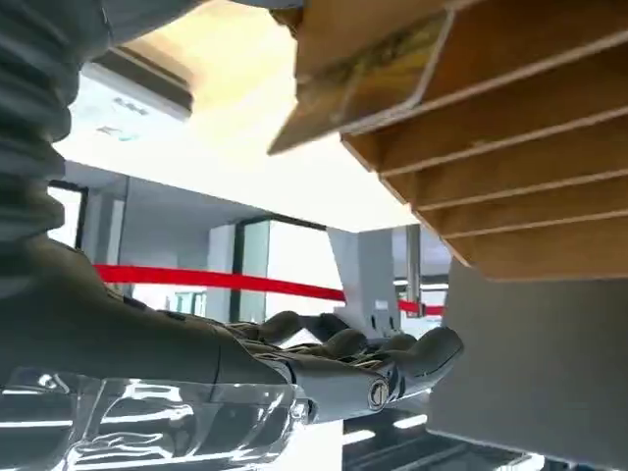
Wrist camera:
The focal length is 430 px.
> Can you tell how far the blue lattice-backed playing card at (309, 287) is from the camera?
The camera can't see the blue lattice-backed playing card from here.
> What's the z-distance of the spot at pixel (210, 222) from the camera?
I'd say 414.3 cm.
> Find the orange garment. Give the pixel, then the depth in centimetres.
This image doesn't seem to have an orange garment in it.
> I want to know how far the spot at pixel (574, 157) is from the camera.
Around 14.8 cm.
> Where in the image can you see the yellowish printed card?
(368, 82)
